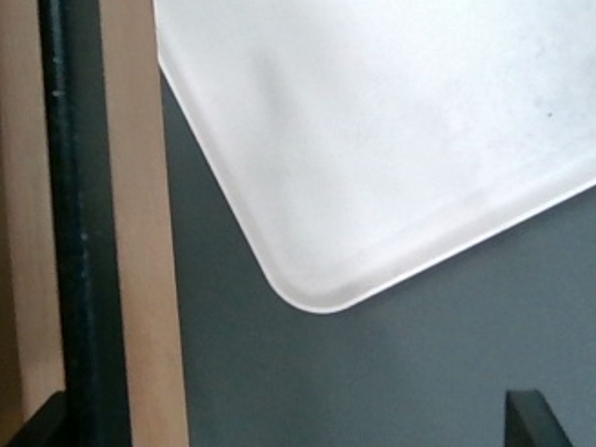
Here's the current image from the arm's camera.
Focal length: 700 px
Need depth of the surface at (x=531, y=197) from the camera. Use mm. A rough figure will do. Return JSON.
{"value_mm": 378}
How far is the tray at (x=437, y=0) from where the picture was taken, in mm? A rough figure will do. Return JSON.
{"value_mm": 380}
i need the depth for the surface at (x=175, y=8)
Use mm. A rough figure will do. Return JSON.
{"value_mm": 421}
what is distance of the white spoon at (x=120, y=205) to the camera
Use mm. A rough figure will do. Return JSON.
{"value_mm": null}
